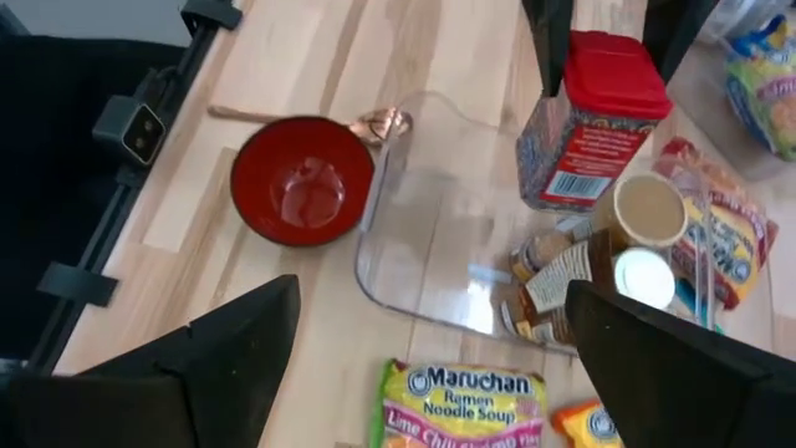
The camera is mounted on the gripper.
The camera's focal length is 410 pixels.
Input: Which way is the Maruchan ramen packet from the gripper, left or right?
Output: right
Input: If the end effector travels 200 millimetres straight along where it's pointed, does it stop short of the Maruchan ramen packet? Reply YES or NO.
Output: NO
